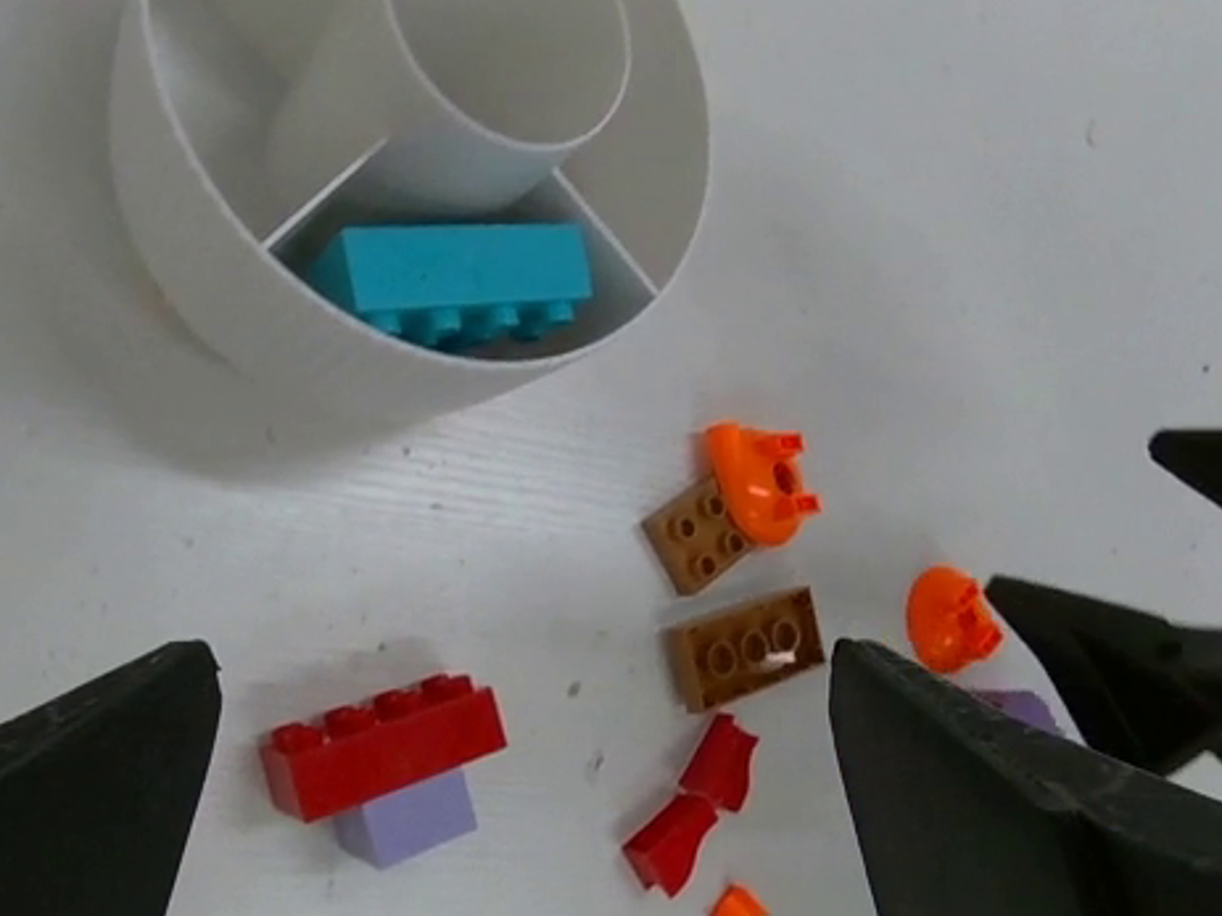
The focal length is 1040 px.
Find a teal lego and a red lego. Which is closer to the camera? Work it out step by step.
Teal lego: at (447, 286), depth ≈ 24.3 cm
Red lego: at (333, 761), depth ≈ 28.1 cm
Depths: 24.3 < 28.1
Answer: teal lego
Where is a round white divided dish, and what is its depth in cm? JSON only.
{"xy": [552, 106], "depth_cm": 25.5}
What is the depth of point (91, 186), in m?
0.291
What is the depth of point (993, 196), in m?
0.498
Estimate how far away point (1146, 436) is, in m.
0.546
